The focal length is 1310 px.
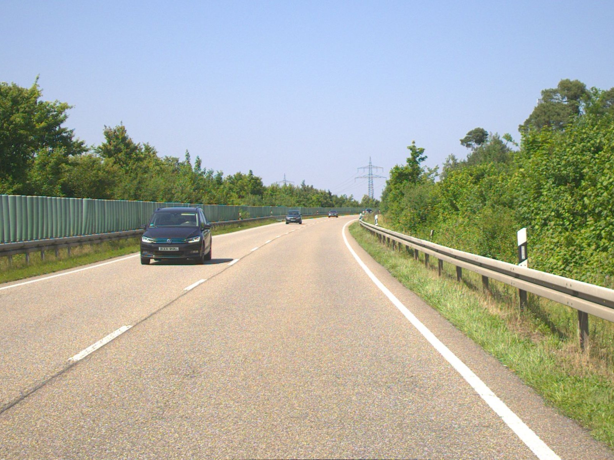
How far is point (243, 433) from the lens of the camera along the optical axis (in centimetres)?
903

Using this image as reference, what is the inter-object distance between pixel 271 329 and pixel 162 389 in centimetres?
557

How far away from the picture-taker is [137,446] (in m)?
8.43

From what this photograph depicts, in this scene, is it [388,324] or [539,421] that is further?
[388,324]

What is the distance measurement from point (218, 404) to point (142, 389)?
3.64 feet

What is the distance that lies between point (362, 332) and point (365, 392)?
18.3 ft

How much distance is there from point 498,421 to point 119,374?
397 centimetres

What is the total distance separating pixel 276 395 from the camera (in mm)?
10674

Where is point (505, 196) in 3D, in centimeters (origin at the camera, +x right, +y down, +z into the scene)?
(732, -122, 4847)

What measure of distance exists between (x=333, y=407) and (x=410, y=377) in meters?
2.00

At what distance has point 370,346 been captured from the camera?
14720 millimetres

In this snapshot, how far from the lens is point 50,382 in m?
11.5

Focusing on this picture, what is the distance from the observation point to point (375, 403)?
408 inches

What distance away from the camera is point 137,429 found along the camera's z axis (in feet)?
30.1

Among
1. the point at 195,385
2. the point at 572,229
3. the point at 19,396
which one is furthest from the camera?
the point at 572,229

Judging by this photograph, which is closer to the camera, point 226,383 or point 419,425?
point 419,425

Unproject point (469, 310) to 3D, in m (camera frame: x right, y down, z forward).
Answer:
(2.28, 1.13, 18.47)

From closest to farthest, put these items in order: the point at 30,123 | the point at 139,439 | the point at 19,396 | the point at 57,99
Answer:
the point at 139,439 → the point at 19,396 → the point at 30,123 → the point at 57,99

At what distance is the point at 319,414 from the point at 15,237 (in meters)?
24.7

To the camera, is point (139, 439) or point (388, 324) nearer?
point (139, 439)

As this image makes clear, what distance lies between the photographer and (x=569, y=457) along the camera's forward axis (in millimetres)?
8261

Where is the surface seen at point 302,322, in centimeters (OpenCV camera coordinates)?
(-6, 124, 1780)

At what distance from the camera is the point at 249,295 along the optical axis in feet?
77.8
